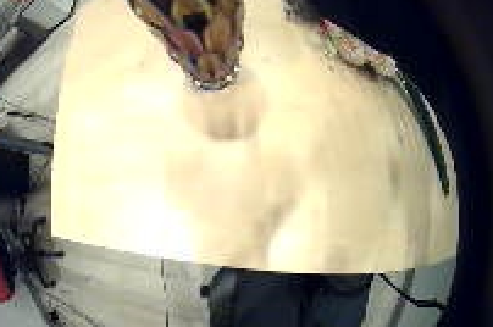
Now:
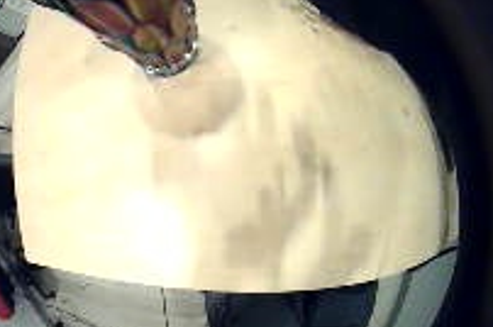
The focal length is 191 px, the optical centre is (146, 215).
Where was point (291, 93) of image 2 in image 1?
[306, 118]
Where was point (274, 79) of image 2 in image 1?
[294, 105]
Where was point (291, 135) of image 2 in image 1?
[302, 150]
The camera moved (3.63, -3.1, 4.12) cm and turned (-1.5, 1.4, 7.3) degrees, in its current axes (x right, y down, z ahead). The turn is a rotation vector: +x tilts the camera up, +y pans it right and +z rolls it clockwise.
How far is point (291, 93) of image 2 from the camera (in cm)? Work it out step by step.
Same point in image 1: (306, 118)
Lens distortion: too large to triangulate
Estimated depth ≈ 13.8 cm
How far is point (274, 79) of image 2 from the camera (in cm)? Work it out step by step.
Same point in image 1: (294, 105)
Lens distortion: too large to triangulate
Estimated depth ≈ 14.3 cm
